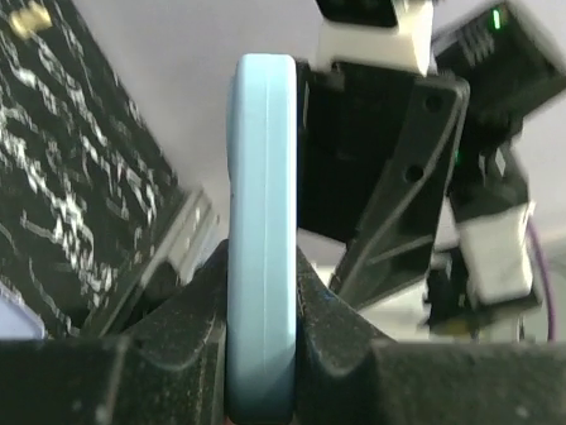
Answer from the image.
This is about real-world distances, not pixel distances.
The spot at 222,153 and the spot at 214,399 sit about 73.0 cm from each other.
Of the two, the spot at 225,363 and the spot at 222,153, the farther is the spot at 222,153.
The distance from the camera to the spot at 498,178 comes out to 35.8 cm.
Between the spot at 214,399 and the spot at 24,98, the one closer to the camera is the spot at 214,399.
